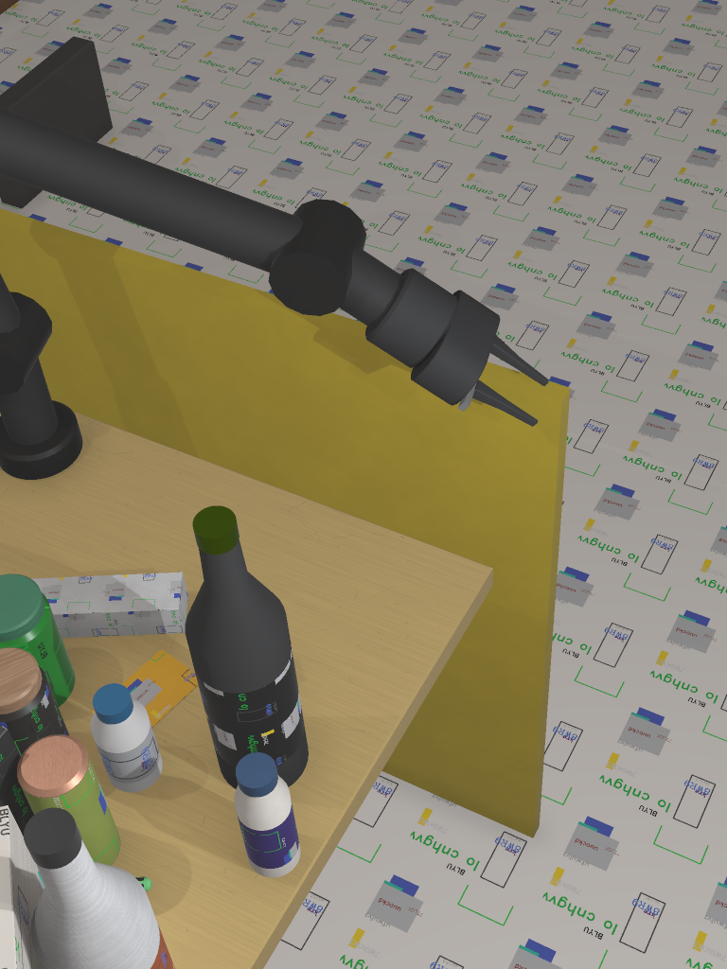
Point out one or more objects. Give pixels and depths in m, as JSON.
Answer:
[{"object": "can", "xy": [71, 789], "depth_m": 1.007}]

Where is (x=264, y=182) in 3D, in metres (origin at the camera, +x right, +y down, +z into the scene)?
(-0.211, -0.645, 2.957)

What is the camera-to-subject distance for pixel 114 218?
2.90 meters

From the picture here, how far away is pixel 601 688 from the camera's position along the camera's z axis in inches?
80.53

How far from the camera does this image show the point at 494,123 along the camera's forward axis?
3.06m

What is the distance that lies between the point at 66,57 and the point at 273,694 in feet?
7.31

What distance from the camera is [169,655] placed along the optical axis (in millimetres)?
1242

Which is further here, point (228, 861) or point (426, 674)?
point (426, 674)

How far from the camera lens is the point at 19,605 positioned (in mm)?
1131

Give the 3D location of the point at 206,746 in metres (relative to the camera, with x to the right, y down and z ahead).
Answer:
(-0.133, 0.222, 1.176)

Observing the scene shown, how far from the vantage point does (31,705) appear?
1.08 m

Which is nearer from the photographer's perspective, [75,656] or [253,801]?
[253,801]

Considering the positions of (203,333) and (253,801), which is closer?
(253,801)

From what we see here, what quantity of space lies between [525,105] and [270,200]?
639 mm

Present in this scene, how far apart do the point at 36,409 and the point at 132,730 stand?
39.7cm

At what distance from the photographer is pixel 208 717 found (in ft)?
3.56

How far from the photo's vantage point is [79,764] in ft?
3.33

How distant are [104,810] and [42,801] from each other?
6.9 centimetres
